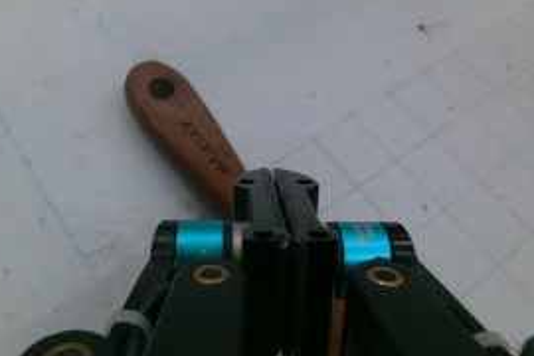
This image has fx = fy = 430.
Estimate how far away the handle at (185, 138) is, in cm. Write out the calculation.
Physical size ≈ 2.0 cm
Edge pixels: (167, 153), (213, 118)
Size in pixels = √((213 - 167)² + (153 - 118)²) = 58 px
Depth = focal length × physical size / size in pixels = 430 × 2.0 / 58 = 14.8 cm
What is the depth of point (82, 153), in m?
0.153
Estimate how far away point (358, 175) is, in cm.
15.3
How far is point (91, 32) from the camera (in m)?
0.180
